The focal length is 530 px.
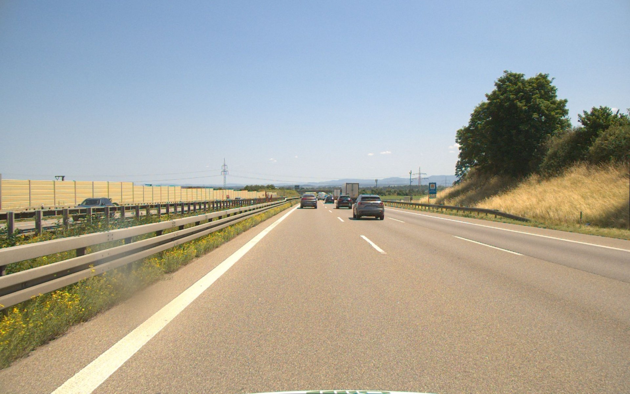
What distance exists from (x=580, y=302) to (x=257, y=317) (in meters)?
4.73

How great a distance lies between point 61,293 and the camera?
6679 mm

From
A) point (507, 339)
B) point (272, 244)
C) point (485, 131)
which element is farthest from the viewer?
point (485, 131)

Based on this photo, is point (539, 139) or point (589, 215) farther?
point (539, 139)

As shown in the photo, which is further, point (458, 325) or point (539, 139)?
point (539, 139)

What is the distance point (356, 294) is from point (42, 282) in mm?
4351

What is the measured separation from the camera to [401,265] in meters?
11.7

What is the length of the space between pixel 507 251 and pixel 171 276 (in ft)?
31.9

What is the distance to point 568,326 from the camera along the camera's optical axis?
627cm

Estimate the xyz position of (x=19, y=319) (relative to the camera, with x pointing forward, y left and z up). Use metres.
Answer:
(5.01, 2.84, -1.14)

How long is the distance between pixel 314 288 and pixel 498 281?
345 centimetres

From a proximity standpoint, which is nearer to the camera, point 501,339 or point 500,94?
point 501,339

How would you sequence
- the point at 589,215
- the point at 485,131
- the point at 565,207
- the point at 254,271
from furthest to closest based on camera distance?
the point at 485,131
the point at 565,207
the point at 589,215
the point at 254,271

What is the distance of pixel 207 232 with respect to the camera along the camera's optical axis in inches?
599

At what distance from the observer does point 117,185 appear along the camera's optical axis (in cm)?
7581

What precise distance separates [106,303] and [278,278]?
3351mm

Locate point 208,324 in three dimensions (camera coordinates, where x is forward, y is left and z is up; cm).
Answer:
(622, 131, -146)

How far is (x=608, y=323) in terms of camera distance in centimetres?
652

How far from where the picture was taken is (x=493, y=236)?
812 inches

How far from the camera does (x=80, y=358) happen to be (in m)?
4.82

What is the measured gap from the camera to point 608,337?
229 inches

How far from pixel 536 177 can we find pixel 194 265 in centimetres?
4529

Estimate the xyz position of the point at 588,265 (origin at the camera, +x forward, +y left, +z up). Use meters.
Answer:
(11.88, -6.02, -1.53)
